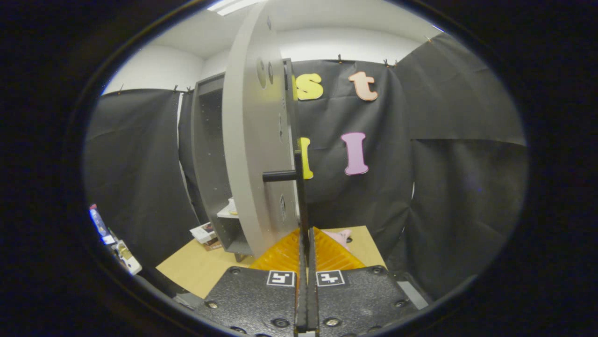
(1) How much deeper does the spot at (x=182, y=238) sit in the image than the spot at (x=329, y=222)? Roughly is fine.
Solution: approx. 0.24 meters
(2) How much deeper does the spot at (x=191, y=215) sit in the image than the spot at (x=384, y=118)? Roughly is fine.
Solution: approx. 0.47 meters
(3) How much deeper does the spot at (x=175, y=172) sit in the image than the spot at (x=323, y=125)? Roughly is fine.
Solution: approx. 0.36 meters
